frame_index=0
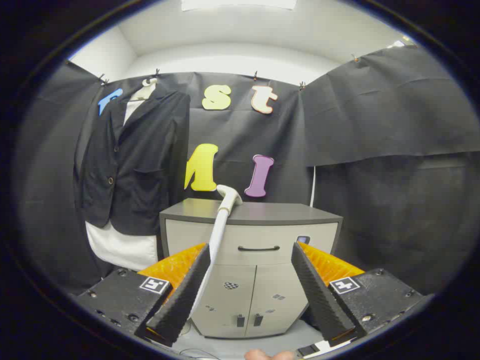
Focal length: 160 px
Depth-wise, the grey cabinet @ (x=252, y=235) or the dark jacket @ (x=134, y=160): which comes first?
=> grey cabinet
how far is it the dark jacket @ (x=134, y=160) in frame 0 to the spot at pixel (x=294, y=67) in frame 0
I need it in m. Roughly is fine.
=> 1.49
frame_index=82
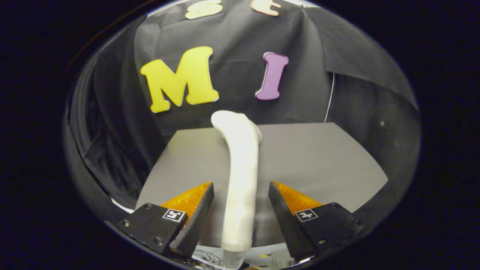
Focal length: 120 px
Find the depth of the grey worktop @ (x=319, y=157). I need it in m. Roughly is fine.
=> 0.21
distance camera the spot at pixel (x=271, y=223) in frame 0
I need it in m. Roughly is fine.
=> 0.40
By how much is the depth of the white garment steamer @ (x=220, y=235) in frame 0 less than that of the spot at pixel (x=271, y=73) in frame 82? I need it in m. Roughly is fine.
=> 0.17
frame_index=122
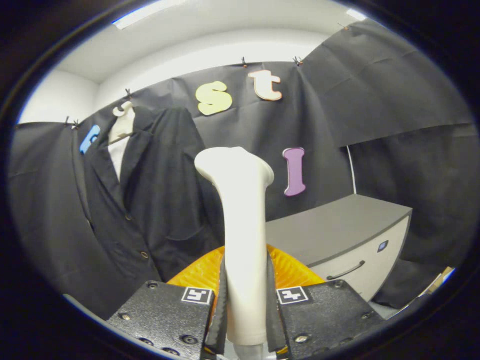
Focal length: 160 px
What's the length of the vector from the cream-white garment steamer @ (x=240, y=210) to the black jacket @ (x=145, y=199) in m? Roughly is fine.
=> 0.32
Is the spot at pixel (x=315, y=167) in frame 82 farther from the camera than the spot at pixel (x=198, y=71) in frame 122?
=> No
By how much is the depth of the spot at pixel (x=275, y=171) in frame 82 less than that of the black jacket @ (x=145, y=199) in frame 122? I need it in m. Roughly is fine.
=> 0.16
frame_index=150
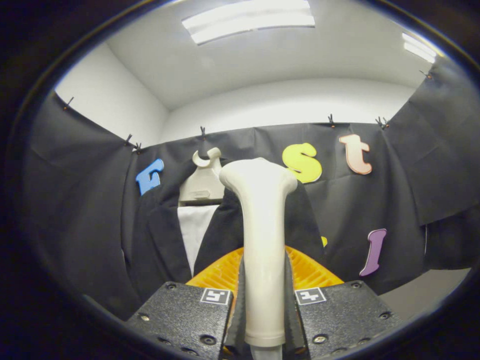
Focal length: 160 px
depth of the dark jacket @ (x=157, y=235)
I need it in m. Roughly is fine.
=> 0.27
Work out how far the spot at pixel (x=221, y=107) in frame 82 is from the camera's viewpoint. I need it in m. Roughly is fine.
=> 0.59
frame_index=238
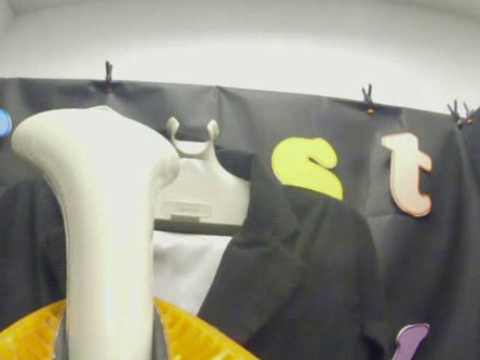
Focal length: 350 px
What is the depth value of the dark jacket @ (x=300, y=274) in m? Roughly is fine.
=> 0.30
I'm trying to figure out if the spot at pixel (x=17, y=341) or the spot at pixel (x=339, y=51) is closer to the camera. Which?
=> spot at pixel (x=17, y=341)
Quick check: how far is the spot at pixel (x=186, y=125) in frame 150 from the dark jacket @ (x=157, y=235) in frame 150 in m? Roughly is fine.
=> 1.94
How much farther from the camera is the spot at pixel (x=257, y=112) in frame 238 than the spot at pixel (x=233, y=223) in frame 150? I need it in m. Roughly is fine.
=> 0.71
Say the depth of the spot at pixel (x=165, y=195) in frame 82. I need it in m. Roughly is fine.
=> 0.14
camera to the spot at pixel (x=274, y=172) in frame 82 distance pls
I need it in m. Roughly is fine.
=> 0.19
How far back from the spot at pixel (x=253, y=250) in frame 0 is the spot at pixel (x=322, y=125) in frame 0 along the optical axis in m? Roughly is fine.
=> 0.43
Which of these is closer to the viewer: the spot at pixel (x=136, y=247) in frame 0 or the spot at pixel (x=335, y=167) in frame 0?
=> spot at pixel (x=136, y=247) in frame 0
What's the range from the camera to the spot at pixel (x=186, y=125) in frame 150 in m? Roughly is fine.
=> 1.89
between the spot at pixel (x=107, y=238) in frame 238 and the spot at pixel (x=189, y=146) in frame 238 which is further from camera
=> spot at pixel (x=189, y=146) in frame 238
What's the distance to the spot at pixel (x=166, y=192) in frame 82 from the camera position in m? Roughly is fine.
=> 0.14
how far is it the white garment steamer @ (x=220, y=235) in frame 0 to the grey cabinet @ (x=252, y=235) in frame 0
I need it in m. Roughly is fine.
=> 0.09
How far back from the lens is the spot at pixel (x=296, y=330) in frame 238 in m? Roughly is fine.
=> 0.28
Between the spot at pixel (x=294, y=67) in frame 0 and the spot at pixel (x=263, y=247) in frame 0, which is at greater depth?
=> spot at pixel (x=294, y=67) in frame 0
